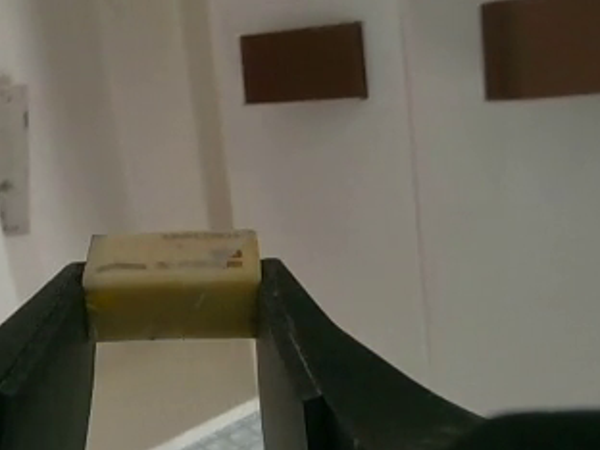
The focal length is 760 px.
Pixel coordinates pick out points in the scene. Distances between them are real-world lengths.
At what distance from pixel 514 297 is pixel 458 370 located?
0.109 feet

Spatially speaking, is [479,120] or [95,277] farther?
[479,120]

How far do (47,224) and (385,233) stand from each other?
13.8 cm

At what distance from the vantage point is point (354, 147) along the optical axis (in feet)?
0.769

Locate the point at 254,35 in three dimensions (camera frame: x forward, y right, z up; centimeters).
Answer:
(24.4, -1.5, 6.2)

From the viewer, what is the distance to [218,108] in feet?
0.928

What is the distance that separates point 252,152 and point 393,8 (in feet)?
0.263

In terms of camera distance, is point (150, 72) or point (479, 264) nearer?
point (479, 264)

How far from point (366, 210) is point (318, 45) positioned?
2.08 inches

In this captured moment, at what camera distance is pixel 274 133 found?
25.8cm

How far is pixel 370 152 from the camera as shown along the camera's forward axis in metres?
0.231

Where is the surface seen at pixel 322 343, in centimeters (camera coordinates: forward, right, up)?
(10.1, 0.3, -1.5)

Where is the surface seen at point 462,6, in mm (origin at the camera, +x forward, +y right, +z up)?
(196, 41, 55)

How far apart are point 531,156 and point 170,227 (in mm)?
171

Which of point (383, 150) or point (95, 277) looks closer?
point (95, 277)

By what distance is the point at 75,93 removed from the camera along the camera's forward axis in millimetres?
296

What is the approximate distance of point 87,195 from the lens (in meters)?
0.305

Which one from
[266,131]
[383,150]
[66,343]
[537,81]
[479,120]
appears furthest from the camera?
[266,131]

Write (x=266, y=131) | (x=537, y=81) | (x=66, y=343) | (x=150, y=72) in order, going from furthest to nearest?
(x=150, y=72)
(x=266, y=131)
(x=537, y=81)
(x=66, y=343)

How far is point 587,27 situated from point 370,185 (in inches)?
3.45

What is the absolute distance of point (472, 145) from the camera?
20.6 cm

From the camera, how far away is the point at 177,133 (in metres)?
0.303

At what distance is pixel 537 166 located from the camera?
19.5 centimetres
